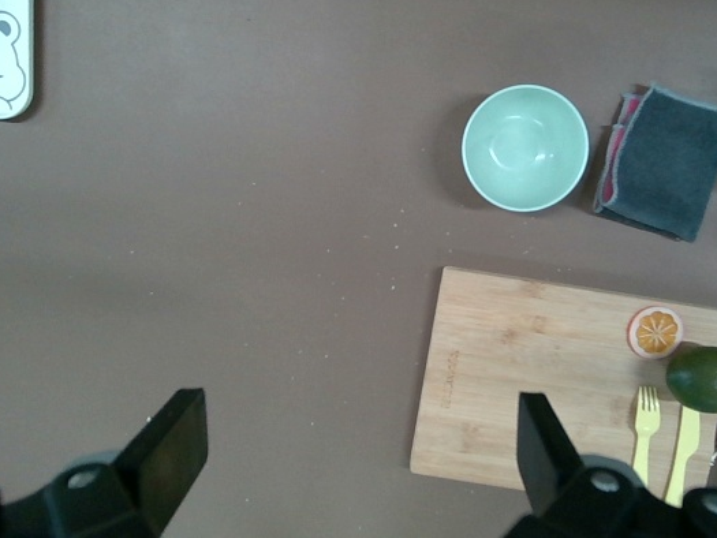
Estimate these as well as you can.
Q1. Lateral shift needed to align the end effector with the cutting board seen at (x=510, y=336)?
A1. Right by 13.0 centimetres

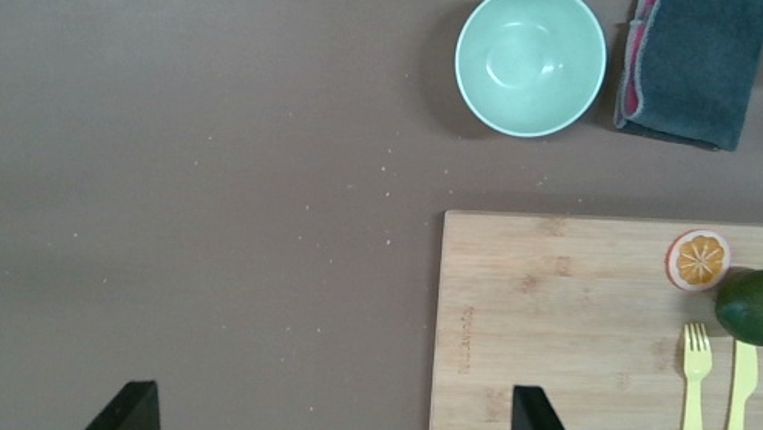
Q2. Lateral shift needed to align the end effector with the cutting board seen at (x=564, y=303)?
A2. Right by 18.3 centimetres

